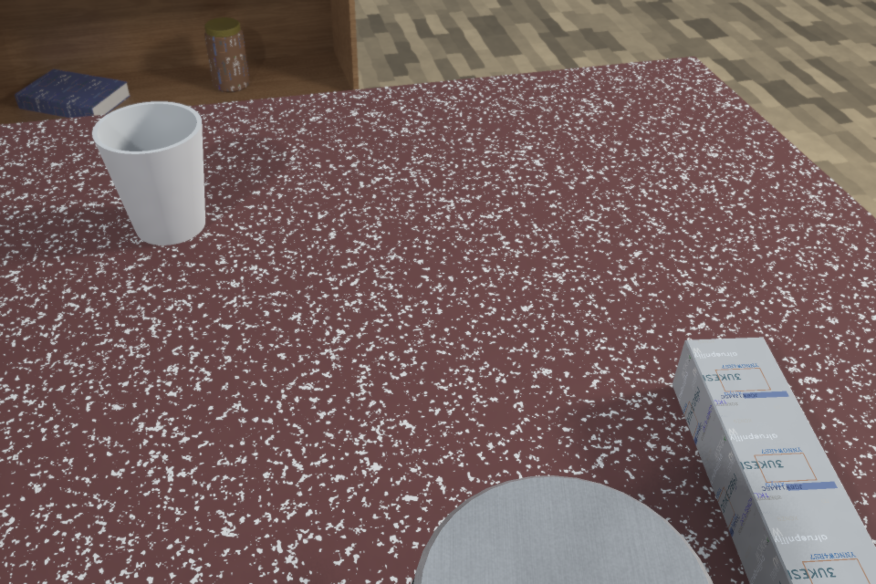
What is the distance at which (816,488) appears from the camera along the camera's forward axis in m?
0.373

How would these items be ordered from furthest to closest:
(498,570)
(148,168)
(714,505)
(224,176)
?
(224,176) → (148,168) → (714,505) → (498,570)

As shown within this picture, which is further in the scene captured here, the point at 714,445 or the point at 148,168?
the point at 148,168

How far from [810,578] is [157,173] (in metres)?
0.419

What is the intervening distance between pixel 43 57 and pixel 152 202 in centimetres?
146.7

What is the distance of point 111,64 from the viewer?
1816mm

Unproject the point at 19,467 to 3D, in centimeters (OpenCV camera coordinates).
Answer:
(-21.2, 8.9, 41.9)

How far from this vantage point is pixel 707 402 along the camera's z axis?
41.8 centimetres

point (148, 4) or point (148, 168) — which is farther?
point (148, 4)

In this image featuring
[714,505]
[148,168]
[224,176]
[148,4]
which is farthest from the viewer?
[148,4]

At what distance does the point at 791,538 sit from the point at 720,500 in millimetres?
55

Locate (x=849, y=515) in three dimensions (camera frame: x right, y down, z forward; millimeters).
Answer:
(180, 98, 363)

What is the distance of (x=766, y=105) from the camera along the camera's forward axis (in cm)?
238.5

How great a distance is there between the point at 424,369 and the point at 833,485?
21.7 centimetres

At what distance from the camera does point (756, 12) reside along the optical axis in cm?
291.3

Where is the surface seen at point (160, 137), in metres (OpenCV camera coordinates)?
(-0.189, -0.105, 0.564)

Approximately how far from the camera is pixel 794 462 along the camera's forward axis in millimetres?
384

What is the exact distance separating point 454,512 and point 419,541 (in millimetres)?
177

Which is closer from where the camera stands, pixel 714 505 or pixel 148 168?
pixel 714 505

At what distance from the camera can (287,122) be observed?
2.266 feet

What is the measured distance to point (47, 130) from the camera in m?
0.673

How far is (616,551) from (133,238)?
0.446 metres

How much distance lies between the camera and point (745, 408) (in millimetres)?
409
